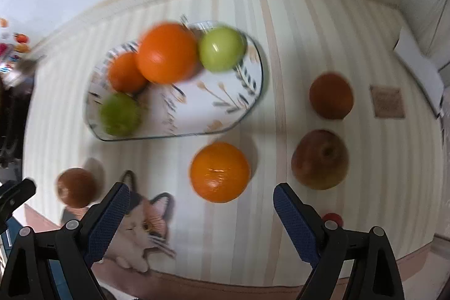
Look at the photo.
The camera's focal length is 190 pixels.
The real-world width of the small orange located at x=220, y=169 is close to 6.1 centimetres.
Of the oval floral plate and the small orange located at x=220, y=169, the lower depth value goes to the small orange.
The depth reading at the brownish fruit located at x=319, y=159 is 15.3 centimetres.
